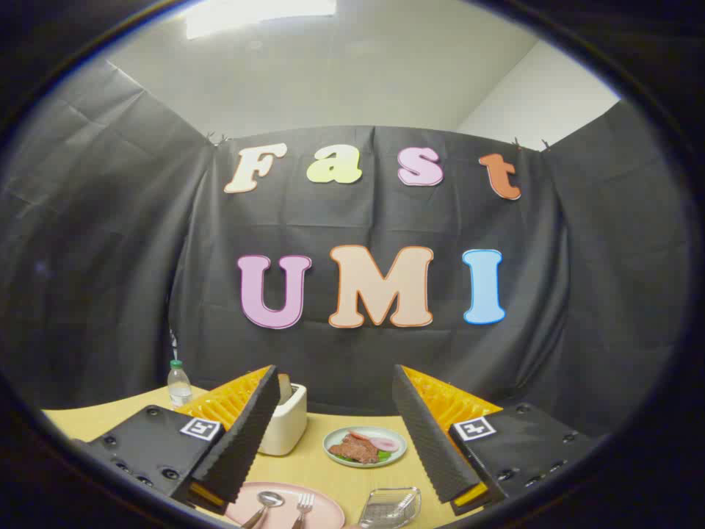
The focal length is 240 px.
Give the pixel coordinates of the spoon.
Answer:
[266,504]

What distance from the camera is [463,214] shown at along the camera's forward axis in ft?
2.738

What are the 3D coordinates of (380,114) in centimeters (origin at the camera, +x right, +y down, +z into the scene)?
(25.0, -148.5, 168.7)

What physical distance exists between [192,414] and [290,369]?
0.792m

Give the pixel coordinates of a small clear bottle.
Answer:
[178, 386]

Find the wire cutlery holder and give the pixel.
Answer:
(392, 505)

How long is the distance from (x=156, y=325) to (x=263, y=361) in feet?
1.737

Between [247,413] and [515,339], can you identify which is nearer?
[247,413]

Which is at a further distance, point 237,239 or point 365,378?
point 237,239

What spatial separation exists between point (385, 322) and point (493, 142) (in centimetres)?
111.5

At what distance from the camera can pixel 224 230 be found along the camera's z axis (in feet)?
2.979

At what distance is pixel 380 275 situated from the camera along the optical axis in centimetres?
81.1

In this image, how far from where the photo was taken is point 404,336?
756 mm

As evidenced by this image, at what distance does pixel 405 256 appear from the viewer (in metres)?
0.818

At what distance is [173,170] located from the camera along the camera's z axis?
2.794 ft

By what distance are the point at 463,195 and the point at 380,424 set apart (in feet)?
3.204

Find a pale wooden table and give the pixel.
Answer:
(310, 463)

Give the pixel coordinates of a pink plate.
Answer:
(324,508)

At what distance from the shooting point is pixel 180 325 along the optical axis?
81.1 centimetres

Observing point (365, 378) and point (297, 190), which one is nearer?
point (365, 378)

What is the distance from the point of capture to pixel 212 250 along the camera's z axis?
0.890 metres

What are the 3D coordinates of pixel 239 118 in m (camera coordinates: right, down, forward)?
(-1.009, -1.544, 1.615)

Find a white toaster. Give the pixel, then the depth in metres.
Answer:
[286, 429], 0.371 metres
